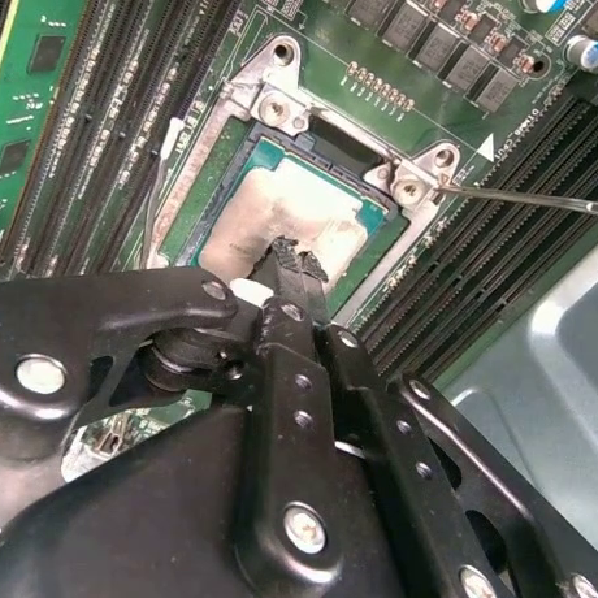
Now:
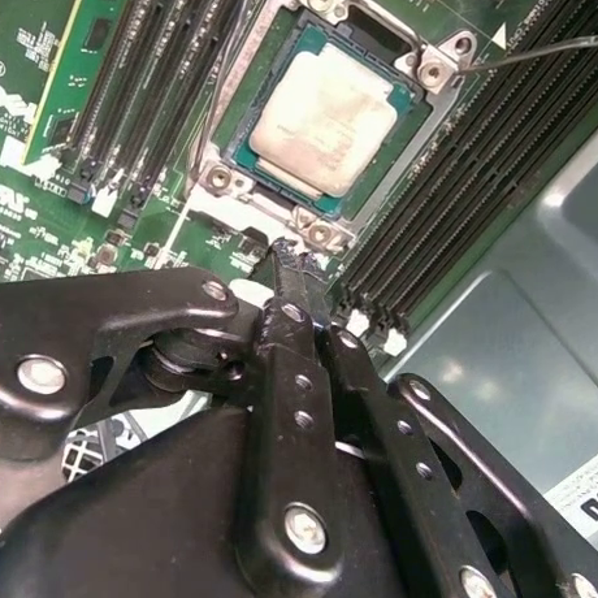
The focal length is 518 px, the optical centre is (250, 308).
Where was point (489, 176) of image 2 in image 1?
[474, 293]
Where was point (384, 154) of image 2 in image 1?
[355, 267]
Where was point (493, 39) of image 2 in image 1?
[479, 151]
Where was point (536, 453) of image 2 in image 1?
out of view
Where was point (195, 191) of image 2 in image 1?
hidden
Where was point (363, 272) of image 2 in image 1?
hidden
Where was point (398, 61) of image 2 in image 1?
[369, 174]
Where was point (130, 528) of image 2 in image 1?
on the gripper
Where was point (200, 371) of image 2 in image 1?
on the gripper
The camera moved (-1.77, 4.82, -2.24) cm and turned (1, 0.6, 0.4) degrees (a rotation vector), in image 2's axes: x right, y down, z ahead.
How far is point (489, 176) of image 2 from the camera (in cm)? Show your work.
Match in image 1: (474, 293)
Lens distortion: small
With the camera's turn undone = (474, 293) rotated by (-1, -0.6, -0.4) degrees = (467, 301)
Shift in y = 301 - 176 = 125 px
Pixels from centre = 301 - 308 = -7 px
Depth = (focal length * move down - pixels from centre * move ahead) / shift = (518 * 4.82 - (-7) * (-2.24)) / 125 = (2496.76 - 15.68) / 125 = 2481.08 / 125 = 19.8 cm
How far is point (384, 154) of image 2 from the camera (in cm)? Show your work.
Match in image 1: (355, 267)
Lens distortion: small
With the camera's turn undone = (355, 267) rotated by (-1, -0.6, -0.4) degrees = (349, 275)
Shift in y = 275 - 154 = 121 px
Pixels from centre = 275 - 308 = -33 px
Depth = (focal length * move down - pixels from centre * move ahead) / shift = (518 * 4.82 - (-33) * (-2.24)) / 121 = (2496.76 - 73.92) / 121 = 2422.84 / 121 = 20.0 cm
